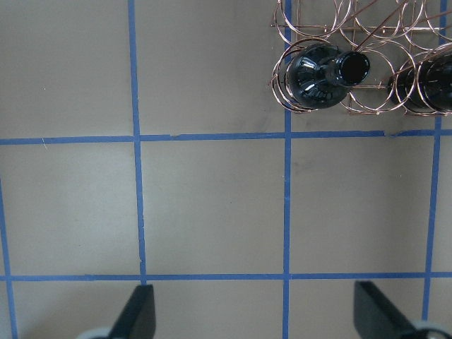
Query: In this image, how far are the gripper's fingertips from the bottle @ (319, 77)?
Result: around 0.247 metres
